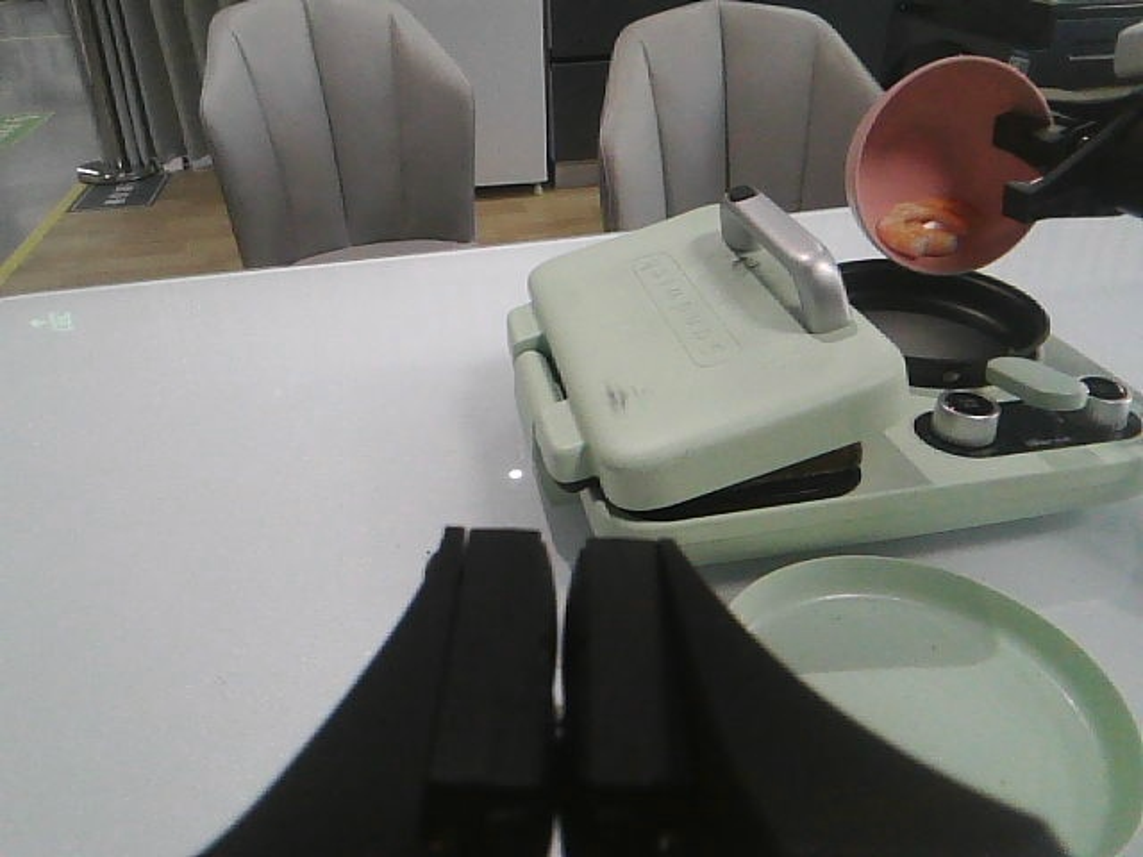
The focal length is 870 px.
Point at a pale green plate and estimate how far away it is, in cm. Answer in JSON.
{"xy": [922, 652], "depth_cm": 43.1}
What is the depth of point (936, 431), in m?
0.493
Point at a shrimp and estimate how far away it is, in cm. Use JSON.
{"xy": [926, 227], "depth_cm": 59.3}
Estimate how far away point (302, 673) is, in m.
0.435
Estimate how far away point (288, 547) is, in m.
0.518
